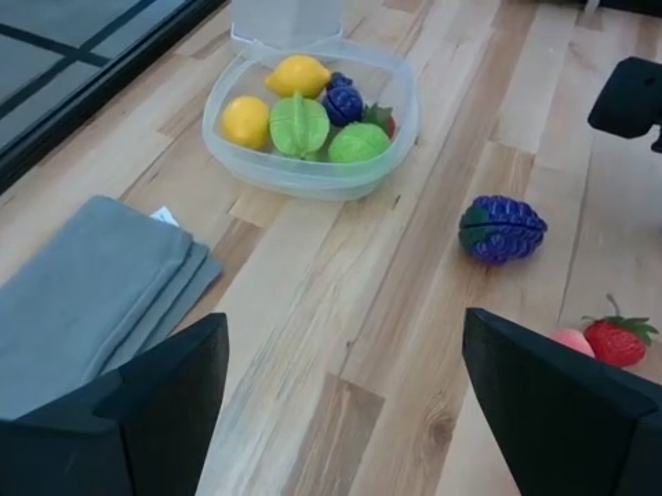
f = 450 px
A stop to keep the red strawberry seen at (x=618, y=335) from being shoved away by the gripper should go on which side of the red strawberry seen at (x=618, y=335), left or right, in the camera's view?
Right
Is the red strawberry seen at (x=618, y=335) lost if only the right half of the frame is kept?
No
